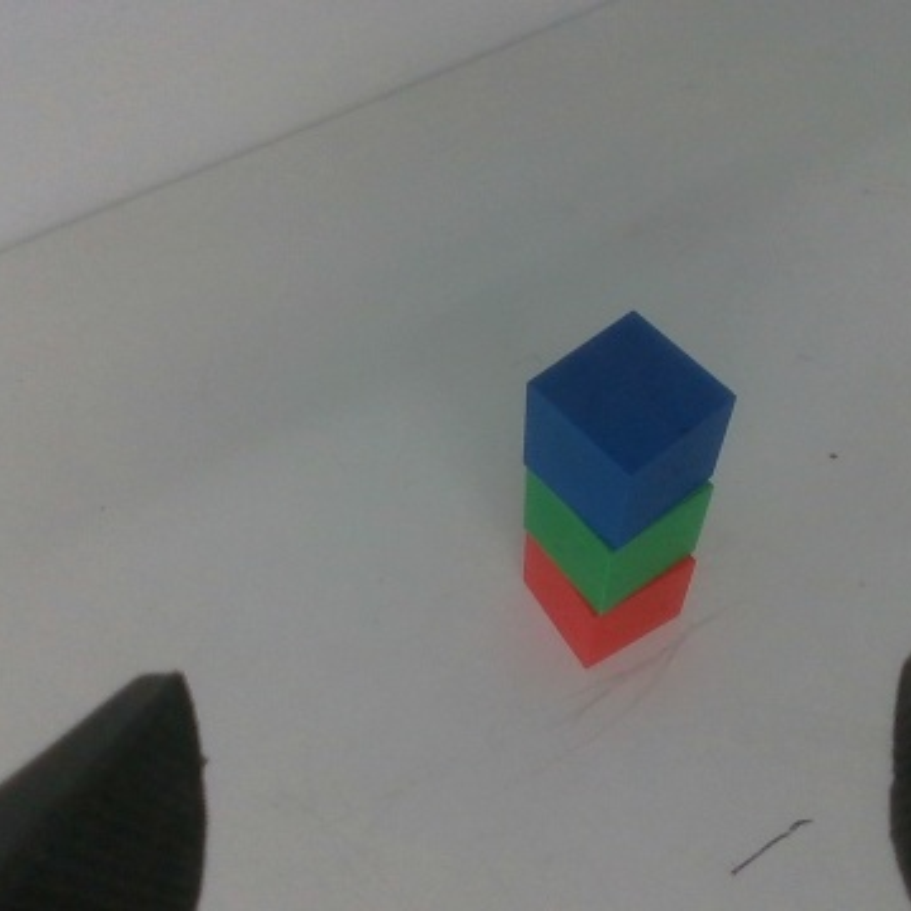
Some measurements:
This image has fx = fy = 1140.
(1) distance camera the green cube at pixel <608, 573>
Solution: approximately 16.3 inches
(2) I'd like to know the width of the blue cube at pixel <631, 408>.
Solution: approximately 2.7 inches
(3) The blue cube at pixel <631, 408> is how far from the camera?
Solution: approximately 14.5 inches
